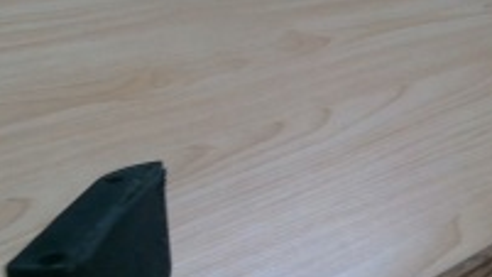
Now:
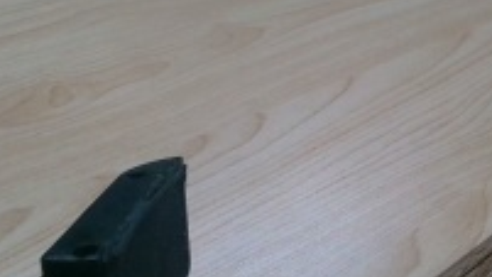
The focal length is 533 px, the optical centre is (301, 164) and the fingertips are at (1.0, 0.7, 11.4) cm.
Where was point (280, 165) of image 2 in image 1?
[343, 152]
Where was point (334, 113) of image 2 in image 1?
[389, 114]
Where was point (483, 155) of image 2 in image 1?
out of view
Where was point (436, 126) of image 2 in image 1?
[478, 133]
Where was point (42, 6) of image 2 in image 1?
[141, 4]
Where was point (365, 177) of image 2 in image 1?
[414, 170]
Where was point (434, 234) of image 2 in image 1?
[473, 220]
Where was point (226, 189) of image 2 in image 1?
[296, 168]
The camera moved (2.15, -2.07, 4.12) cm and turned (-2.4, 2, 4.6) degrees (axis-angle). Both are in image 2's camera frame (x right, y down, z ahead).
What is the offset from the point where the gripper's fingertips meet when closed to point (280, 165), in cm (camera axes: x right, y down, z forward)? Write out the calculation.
Match in image 1: (343, 152)
Lens distortion: small
Corrected for the turn = (343, 152) rotated by (2.4, -2, -4.6) degrees = (322, 127)
Disparity in x = 322 − 280 = 42 px
Pixels from centre = 322 − 301 = 21 px
Depth = (focal length × move right − pixels from centre × move ahead) ÷ disparity = (533 × 2.15 − 21 × 4.12) ÷ 42 = (1145.95 − 86.52) ÷ 42 = 1059.43 ÷ 42 = 25.2 cm
Right of the camera = (x − centre x) × depth ÷ focal length = (280 − 301) × 25.2 ÷ 533 = -1.0 cm
Down from the camera = (y − centre y) × depth ÷ focal length = (165 − 164) × 25.2 ÷ 533 = 0.0 cm
From the fingertips = (right, down, depth) − fingertips = (-1.0, 0.0, 25.2) − (1.0, 0.7, 11.4) = (-2.0, -0.7, 13.8) cm
Is that point where the fingertips would close? no
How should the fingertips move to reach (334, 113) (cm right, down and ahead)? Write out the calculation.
Match in image 1: (389, 114)
Lens distortion: small
Corrected for the turn = (389, 114) rotated by (2.4, -2, -4.6) degrees = (365, 86)
Disparity in x = 365 − 334 = 31 px
Pixels from centre = 365 − 301 = 64 px
Depth = (focal length × move right − pixels from centre × move ahead) ÷ disparity = (533 × 2.15 − 64 × 4.12) ÷ 31 = (1145.95 − 263.68) ÷ 31 = 882.27 ÷ 31 = 28.5 cm
Right of the camera = (x − centre x) × depth ÷ focal length = (334 − 301) × 28.5 ÷ 533 = 1.8 cm
Down from the camera = (y − centre y) × depth ÷ focal length = (113 − 164) × 28.5 ÷ 533 = -2.7 cm
From the fingertips = (right, down, depth) − fingertips = (1.8, -2.7, 28.5) − (1.0, 0.7, 11.4) = (0.8, -3.4, 17.1) cm
Is that point where the fingertips would close? no
